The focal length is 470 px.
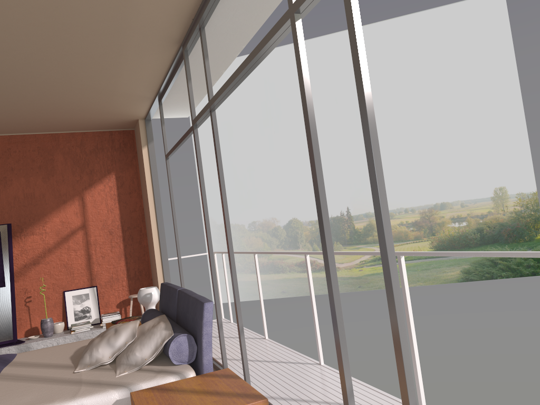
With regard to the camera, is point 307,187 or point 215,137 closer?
point 215,137

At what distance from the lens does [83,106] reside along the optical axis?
19.3ft

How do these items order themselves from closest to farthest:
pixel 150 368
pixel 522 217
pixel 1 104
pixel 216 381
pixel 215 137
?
pixel 216 381
pixel 150 368
pixel 215 137
pixel 1 104
pixel 522 217

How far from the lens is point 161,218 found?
679 centimetres

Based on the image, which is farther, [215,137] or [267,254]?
[267,254]

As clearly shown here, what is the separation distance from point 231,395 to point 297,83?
885 inches

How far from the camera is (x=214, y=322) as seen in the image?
268 inches

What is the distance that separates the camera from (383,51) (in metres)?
22.4

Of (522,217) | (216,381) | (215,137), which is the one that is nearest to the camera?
(216,381)

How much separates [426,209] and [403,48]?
7.64 m

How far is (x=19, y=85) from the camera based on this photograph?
16.1ft

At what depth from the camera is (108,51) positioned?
4336 millimetres

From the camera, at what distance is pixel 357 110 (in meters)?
22.7

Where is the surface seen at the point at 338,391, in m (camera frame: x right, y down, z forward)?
(0.51, 1.40, 3.46)

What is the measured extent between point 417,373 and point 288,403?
0.99 m

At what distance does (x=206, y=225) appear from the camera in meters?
4.29

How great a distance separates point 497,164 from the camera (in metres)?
20.8

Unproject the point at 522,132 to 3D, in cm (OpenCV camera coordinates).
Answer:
(1109, -309, 2056)

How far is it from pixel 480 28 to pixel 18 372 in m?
22.9

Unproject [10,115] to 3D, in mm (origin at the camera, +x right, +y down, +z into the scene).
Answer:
(-3244, -1090, 5841)

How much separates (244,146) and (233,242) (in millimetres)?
5051

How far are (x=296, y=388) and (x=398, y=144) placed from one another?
19.8 metres

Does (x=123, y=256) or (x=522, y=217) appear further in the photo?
(x=522, y=217)
